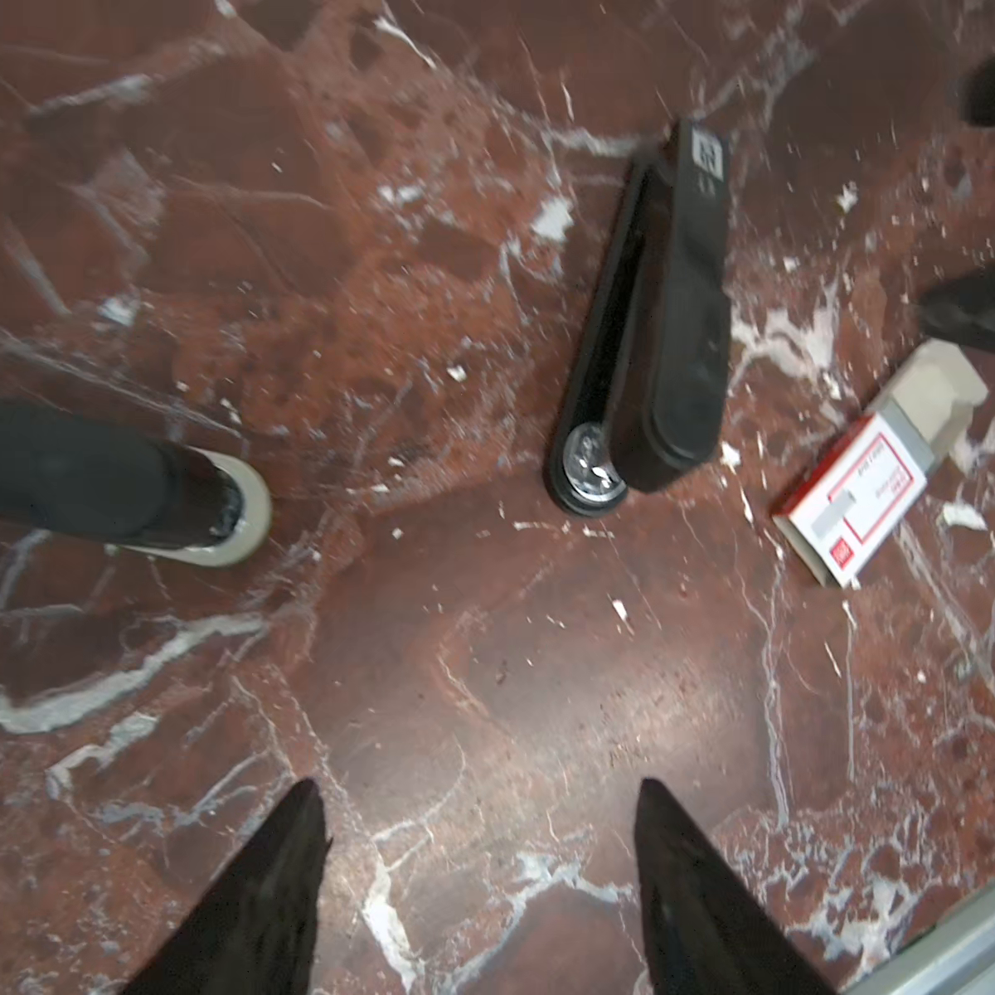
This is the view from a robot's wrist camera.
1. How wide should I open the fingers to get around the box at pixel 848,502?
4.4 cm.
2. Say the depth of the black stapler at pixel 649,381.
17.1 cm.
3. What is the distance between the camera and the box at pixel 848,502?
24.9 cm.
